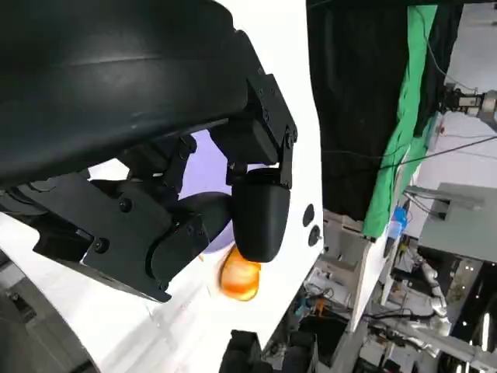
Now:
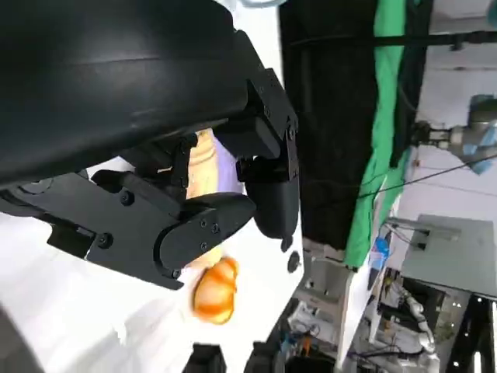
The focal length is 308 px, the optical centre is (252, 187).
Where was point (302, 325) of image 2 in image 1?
[316, 288]
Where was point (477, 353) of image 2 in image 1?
[487, 314]
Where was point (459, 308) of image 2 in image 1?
[472, 271]
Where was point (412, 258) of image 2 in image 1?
[431, 227]
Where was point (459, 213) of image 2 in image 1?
[482, 181]
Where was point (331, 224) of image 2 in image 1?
[350, 195]
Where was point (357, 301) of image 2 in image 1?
[373, 269]
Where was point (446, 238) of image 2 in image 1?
[468, 207]
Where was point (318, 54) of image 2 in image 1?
[343, 15]
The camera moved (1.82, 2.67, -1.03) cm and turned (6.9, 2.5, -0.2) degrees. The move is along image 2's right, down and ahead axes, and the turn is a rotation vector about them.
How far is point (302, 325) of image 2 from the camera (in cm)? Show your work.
Same point in image 1: (316, 288)
Lens distortion: small
With the camera's turn undone = (316, 288) rotated by (-6.9, -2.5, 0.2) degrees = (304, 330)
Parallax in y = 330 - 325 = 5 px, too small to triangulate
Estimated depth ~ 242.5 cm
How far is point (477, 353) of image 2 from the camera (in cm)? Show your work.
Same point in image 1: (487, 314)
Lens distortion: small
With the camera's turn undone = (487, 314) rotated by (-6.9, -2.5, 0.2) degrees = (479, 356)
Parallax in y = 356 - 353 = 3 px, too small to triangulate
Estimated depth ~ 416.9 cm
